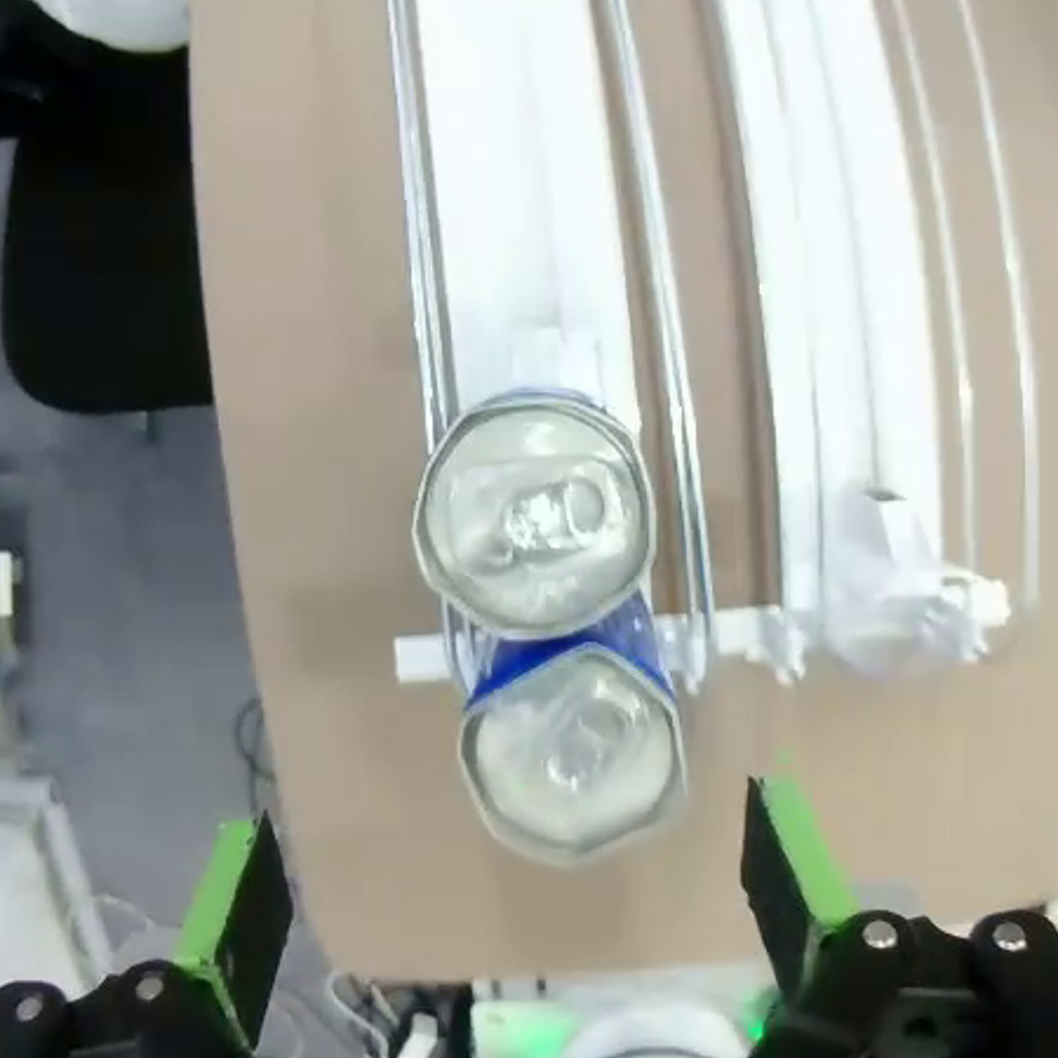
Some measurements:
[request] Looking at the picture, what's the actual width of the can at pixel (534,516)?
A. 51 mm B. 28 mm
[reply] A
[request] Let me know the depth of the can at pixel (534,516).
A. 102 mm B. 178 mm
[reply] B
